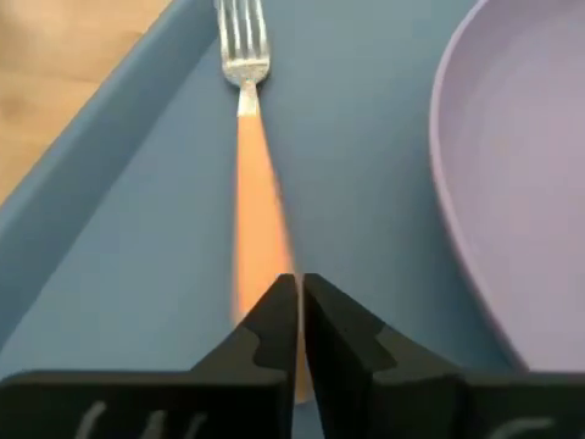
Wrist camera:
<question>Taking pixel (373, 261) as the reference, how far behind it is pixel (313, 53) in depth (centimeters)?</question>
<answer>6.2</answer>
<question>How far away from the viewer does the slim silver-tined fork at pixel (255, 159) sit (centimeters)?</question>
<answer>14.6</answer>
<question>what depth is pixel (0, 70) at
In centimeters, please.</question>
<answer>21.4</answer>
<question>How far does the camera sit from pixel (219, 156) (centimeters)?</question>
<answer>16.3</answer>
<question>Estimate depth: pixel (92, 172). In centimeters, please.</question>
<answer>15.4</answer>
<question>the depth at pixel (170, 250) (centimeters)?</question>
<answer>14.0</answer>
